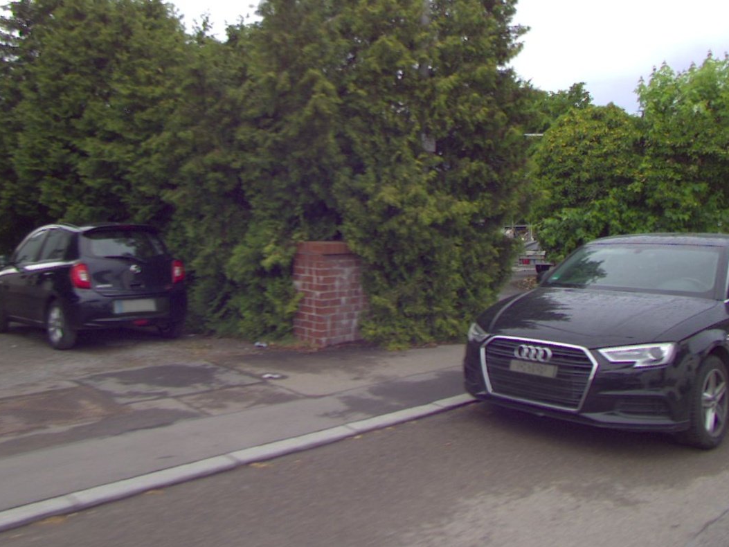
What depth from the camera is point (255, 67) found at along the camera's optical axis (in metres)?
7.59

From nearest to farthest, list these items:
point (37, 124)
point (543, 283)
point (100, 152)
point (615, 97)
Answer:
point (543, 283)
point (100, 152)
point (37, 124)
point (615, 97)

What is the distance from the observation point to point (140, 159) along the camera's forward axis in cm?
1049

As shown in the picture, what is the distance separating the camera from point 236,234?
9088 millimetres

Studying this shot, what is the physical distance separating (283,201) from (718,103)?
1097 cm

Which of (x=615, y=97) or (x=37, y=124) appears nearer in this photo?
(x=37, y=124)

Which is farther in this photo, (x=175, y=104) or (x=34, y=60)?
(x=34, y=60)

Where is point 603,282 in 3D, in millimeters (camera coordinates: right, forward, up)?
(2332, 7047, -72)

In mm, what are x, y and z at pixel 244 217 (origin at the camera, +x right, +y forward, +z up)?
(-1620, 9110, 714)

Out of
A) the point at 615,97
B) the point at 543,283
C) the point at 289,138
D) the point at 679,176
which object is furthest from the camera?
the point at 615,97

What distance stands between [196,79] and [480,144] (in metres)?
3.70

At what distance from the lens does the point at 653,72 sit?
15203 mm

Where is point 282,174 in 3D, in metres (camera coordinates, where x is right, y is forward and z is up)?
(-0.97, 8.03, 1.13)

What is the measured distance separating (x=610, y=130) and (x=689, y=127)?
144 cm

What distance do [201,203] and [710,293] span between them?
20.5 ft

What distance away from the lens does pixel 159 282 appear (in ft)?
27.2

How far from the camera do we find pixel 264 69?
7532 mm

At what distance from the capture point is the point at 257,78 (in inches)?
278

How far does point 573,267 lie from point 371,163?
2.56 metres

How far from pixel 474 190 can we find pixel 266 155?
2.75m

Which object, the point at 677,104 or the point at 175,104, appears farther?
the point at 677,104

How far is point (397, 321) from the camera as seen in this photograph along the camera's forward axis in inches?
316

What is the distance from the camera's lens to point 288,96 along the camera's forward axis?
284 inches
